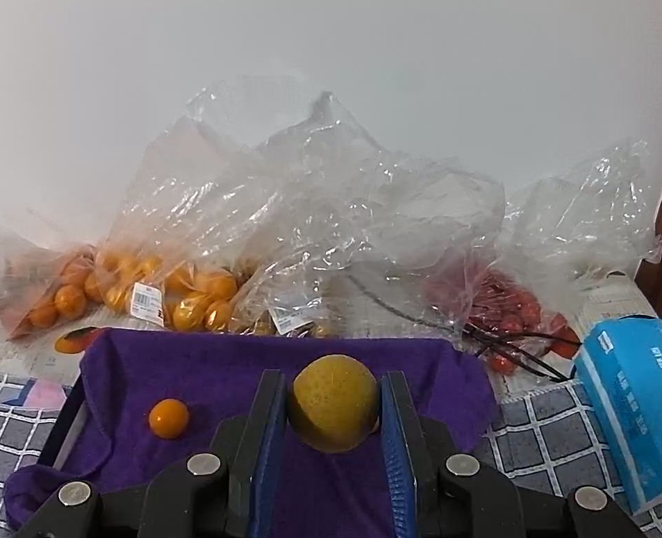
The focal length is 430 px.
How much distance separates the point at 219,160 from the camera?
0.371 metres

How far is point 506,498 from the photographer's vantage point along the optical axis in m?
0.063

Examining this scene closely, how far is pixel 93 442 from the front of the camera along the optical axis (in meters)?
0.305

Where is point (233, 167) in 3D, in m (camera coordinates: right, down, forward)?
(-0.091, -0.095, 0.390)

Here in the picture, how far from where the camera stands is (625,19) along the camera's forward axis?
1.063ft

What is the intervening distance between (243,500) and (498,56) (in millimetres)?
435

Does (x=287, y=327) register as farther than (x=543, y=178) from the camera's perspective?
No

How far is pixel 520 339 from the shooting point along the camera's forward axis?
0.364 metres

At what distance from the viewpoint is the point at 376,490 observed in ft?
0.909

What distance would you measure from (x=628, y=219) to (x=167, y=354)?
0.458 meters

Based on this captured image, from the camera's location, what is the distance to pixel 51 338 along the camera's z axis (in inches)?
16.32

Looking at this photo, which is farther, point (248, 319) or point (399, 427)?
point (248, 319)

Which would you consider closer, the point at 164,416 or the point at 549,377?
the point at 164,416

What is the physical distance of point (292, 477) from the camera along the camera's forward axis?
0.950 ft

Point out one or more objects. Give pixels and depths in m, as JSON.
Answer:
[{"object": "small orange fruit", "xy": [169, 418], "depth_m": 0.307}, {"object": "yellow-green round fruit", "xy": [334, 402], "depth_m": 0.109}, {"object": "blue tissue pack", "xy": [652, 414], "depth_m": 0.232}]

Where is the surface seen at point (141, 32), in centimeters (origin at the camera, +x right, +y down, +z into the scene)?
(-19.4, -24.3, 36.0)

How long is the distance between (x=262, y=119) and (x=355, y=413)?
37.0cm

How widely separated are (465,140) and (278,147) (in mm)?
194
